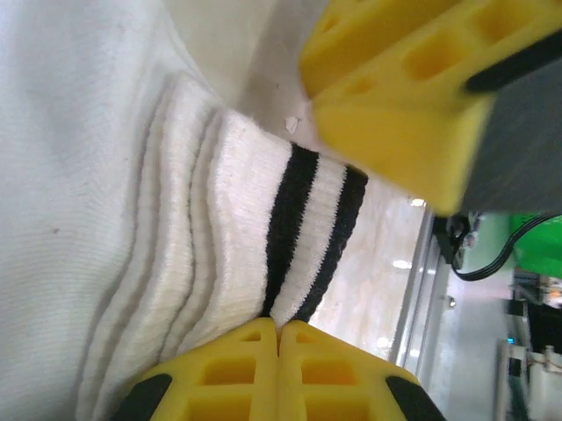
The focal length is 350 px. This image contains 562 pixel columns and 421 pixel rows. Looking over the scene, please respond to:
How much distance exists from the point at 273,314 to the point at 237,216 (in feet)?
0.095

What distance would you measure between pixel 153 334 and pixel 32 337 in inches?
0.83

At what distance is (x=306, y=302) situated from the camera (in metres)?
0.090

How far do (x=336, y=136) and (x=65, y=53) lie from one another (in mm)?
61

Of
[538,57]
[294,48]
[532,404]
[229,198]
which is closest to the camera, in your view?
[538,57]

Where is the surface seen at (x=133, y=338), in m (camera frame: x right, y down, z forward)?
(-0.028, 0.025, 0.068)

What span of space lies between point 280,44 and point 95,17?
2.56 inches

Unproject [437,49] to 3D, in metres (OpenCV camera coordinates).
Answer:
(0.034, -0.034, 0.071)

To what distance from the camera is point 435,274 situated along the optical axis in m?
0.273

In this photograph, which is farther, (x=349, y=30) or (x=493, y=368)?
(x=493, y=368)

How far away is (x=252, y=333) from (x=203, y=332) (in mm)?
14

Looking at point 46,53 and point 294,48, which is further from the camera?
point 294,48

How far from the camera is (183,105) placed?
0.074 meters

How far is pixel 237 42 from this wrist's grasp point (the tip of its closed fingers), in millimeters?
87

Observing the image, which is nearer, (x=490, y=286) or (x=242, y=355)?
(x=242, y=355)

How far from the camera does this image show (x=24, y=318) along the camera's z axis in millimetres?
62

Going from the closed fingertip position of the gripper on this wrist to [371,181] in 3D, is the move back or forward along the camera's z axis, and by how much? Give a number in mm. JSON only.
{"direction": "forward", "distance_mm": 84}

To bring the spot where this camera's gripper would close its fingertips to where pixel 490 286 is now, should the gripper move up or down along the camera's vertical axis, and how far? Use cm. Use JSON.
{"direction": "down", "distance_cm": 7.0}

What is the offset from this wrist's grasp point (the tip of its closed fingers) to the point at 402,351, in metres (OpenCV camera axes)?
(0.079, 0.052, 0.120)

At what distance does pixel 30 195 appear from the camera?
0.205ft

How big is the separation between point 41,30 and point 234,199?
4.9 cm

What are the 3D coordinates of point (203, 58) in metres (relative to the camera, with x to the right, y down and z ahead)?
(-0.020, -0.042, 0.094)

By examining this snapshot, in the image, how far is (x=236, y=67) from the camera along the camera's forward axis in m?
0.103

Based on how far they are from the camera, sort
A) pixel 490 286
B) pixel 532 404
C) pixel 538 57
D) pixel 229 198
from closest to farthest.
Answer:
pixel 538 57
pixel 229 198
pixel 490 286
pixel 532 404

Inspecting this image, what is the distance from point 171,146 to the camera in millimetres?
72

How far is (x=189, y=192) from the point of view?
0.245ft

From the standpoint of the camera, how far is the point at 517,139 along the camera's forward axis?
0.216 ft
